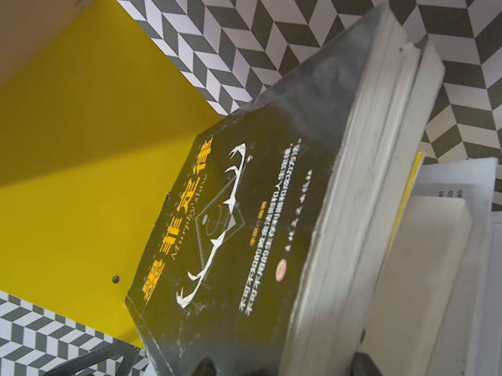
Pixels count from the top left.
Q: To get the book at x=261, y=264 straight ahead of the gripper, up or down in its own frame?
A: up
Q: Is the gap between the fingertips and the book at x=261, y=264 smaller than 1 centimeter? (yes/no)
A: no
